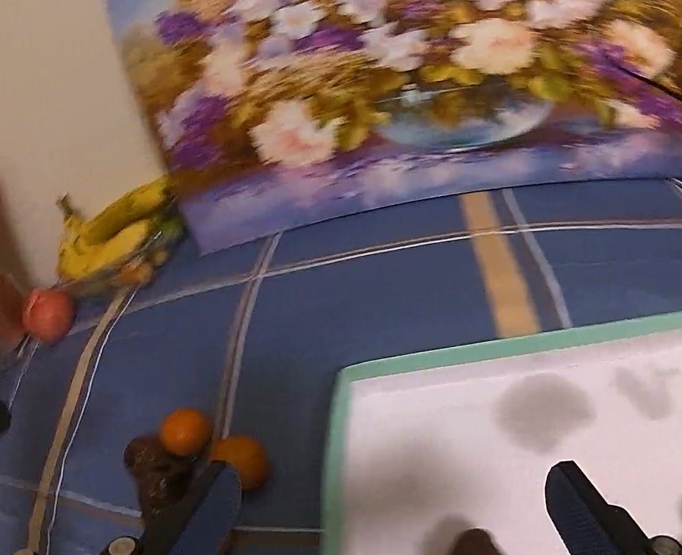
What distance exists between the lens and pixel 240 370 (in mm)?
293

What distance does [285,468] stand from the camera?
22.1 centimetres

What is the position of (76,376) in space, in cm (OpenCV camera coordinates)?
(-31.7, 9.6, 37.8)

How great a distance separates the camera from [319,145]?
373 millimetres

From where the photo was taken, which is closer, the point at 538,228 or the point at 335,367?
the point at 335,367

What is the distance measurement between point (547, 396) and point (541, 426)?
0.066 feet

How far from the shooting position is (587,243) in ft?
0.904

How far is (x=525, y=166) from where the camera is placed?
0.349 metres

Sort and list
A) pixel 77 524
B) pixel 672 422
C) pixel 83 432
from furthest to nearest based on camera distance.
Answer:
pixel 83 432, pixel 77 524, pixel 672 422

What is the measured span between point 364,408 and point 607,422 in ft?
0.486

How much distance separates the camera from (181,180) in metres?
0.407

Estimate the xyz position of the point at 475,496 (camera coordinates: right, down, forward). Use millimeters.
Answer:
(68, 111, 172)

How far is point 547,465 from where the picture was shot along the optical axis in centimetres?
16.9

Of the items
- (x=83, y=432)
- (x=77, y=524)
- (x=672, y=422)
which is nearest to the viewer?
(x=672, y=422)

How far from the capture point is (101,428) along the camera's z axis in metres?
0.302

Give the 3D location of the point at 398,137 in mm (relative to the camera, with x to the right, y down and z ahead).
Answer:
(51, -136, 358)

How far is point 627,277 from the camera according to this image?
23.9 cm

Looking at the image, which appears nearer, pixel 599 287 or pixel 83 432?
pixel 599 287

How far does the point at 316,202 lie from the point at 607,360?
0.305 m

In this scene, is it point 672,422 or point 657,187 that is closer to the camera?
point 672,422

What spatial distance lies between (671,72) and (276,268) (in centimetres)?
45.8

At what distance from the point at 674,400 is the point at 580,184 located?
0.813 feet

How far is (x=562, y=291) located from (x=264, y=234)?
305 millimetres
